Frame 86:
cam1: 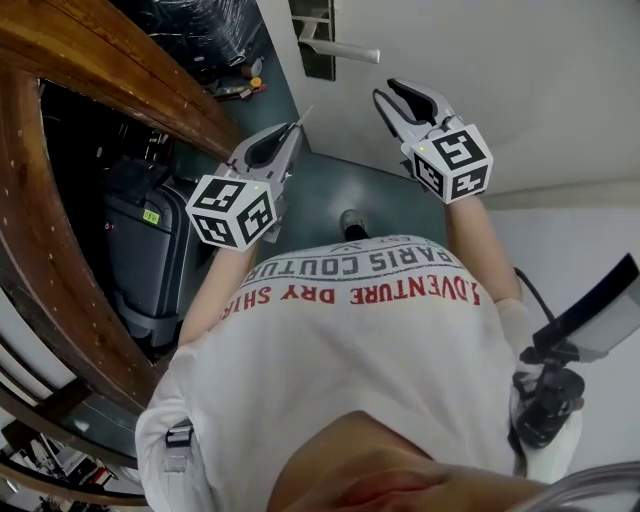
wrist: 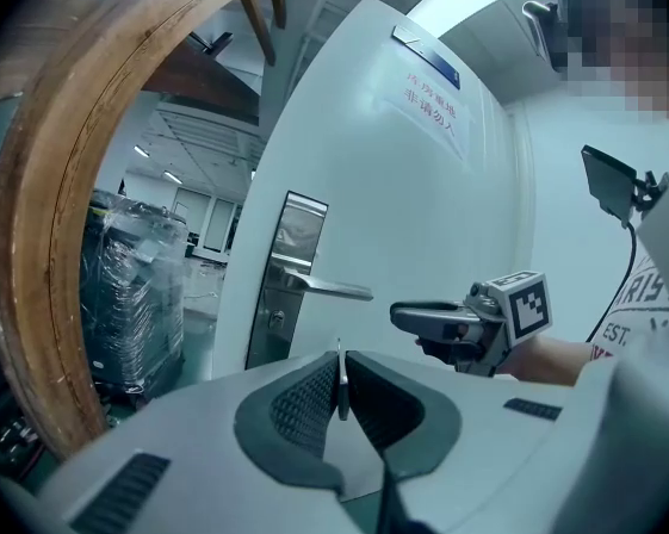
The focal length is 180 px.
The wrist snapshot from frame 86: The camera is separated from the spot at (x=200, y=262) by 3.791 meters.
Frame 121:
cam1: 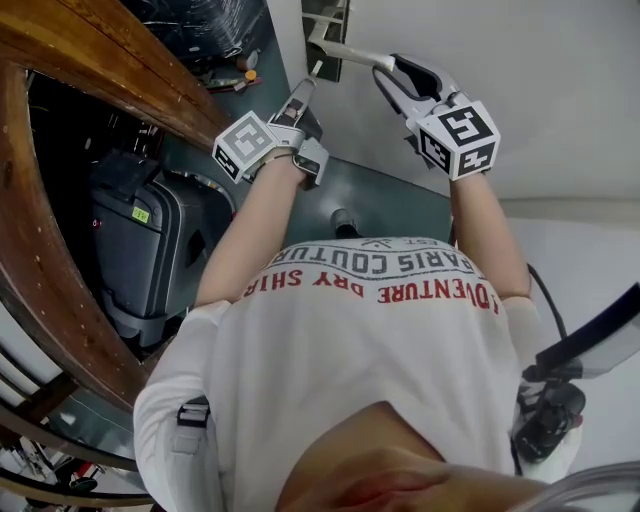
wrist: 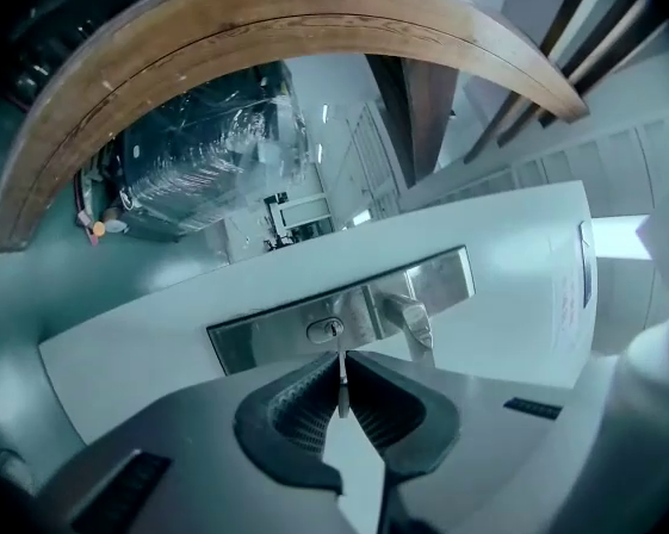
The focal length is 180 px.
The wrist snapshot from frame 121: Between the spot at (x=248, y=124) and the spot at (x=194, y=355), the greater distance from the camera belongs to the spot at (x=248, y=124).
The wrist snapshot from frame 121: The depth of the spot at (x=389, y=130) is 2.041 meters.
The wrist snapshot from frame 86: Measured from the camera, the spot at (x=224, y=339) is 0.264 meters away.
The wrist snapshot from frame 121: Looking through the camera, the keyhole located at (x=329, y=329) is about 0.186 meters away.
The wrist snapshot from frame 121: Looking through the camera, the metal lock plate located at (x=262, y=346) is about 0.179 meters away.
